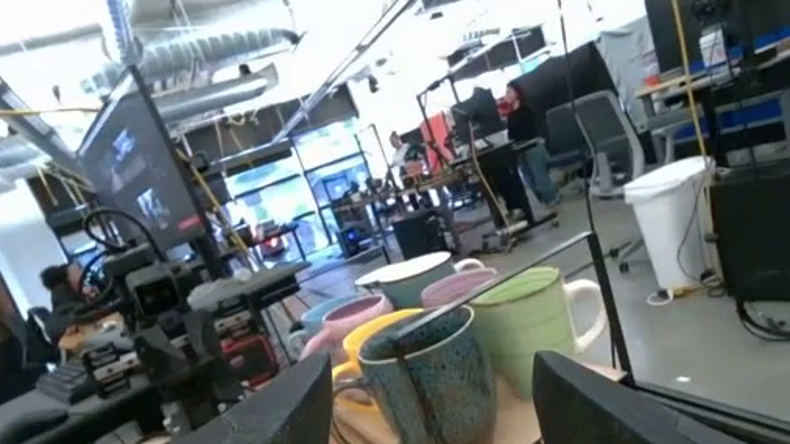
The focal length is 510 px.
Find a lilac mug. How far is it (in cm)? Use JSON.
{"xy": [371, 306], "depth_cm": 59.5}
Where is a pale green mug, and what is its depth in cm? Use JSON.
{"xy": [524, 321], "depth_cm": 42.9}
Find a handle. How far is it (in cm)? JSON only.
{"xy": [583, 287], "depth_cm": 46.2}
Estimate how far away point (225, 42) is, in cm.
448.5
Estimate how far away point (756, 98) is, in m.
2.464
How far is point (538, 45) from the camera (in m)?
4.968
